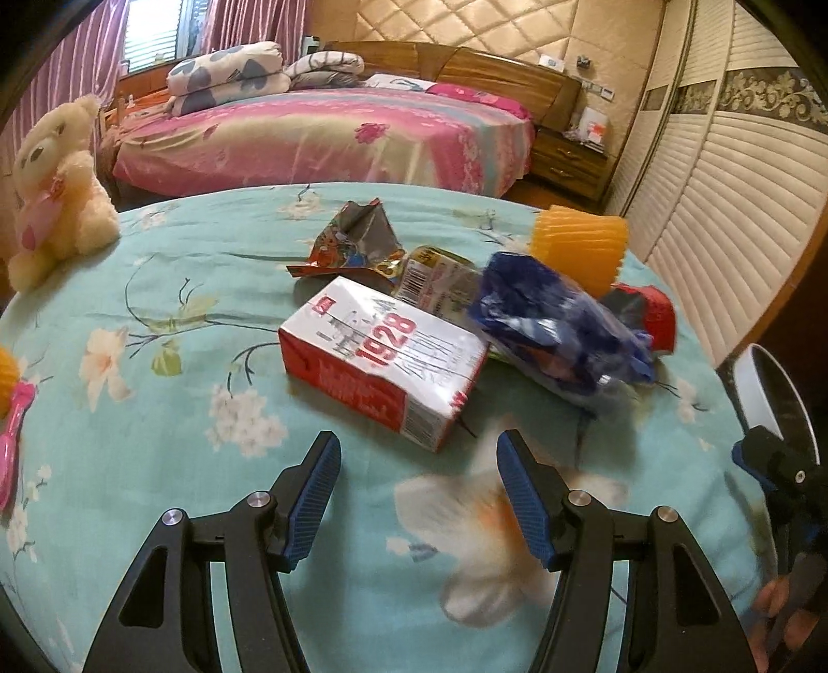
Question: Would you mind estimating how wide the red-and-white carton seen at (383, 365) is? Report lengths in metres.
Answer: Roughly 0.057 m.

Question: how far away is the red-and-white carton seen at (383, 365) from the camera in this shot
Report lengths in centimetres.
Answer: Roughly 13.4 cm.

